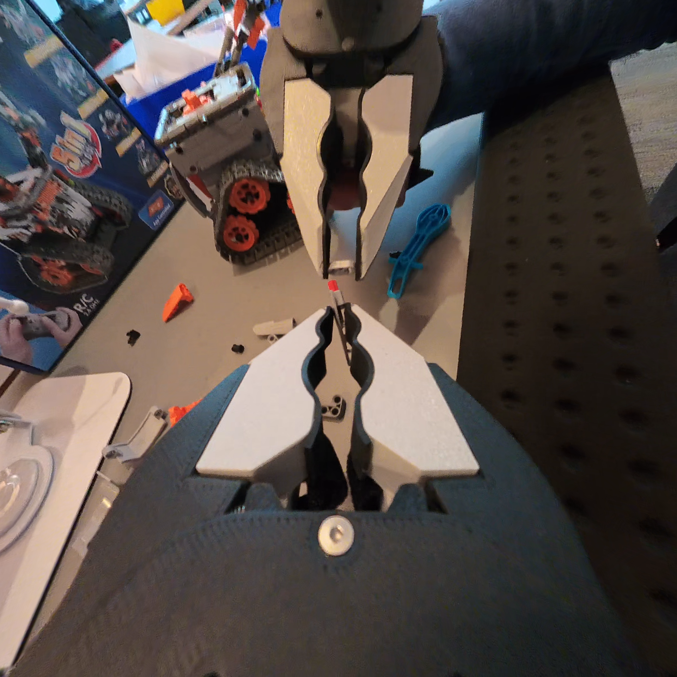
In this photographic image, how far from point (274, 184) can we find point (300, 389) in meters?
0.277

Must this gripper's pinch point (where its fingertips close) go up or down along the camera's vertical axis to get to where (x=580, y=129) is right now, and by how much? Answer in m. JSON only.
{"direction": "up", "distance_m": 0.143}

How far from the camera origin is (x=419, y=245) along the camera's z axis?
22.9 centimetres

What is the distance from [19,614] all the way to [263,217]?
37.0 centimetres

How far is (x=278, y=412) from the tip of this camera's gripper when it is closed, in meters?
0.084

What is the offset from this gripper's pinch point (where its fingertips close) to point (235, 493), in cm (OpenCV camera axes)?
(-2.2, 4.8, -9.2)

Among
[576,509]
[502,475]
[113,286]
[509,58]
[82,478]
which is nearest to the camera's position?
[502,475]

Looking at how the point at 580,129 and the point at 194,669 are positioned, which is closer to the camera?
the point at 194,669

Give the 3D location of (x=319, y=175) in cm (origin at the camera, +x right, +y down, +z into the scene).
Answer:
(-1.0, -8.3, 14.4)

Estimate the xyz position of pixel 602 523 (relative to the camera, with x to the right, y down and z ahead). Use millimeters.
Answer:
(105, 74, 113)

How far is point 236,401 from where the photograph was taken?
0.264 ft

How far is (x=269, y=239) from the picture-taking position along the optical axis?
303mm

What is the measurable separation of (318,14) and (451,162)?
0.180 meters

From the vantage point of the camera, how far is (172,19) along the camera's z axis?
184.7cm

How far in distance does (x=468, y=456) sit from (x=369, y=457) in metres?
0.023

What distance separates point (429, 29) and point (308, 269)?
17.4 cm

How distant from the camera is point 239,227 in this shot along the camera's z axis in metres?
0.286

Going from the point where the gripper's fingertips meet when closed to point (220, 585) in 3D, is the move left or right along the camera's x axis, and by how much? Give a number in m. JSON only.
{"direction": "left", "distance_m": 0.018}

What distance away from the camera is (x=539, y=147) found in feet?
0.726

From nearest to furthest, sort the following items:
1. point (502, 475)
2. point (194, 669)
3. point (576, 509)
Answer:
point (194, 669), point (502, 475), point (576, 509)

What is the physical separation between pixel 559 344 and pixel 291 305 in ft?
0.640

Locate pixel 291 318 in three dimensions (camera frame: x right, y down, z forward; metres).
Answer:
(-0.042, -0.017, 0.249)

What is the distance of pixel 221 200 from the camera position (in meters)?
0.250

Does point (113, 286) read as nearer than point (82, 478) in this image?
No

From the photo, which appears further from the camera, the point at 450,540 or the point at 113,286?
the point at 113,286

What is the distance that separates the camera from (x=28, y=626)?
188 mm

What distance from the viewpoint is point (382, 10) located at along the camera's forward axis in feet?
0.461
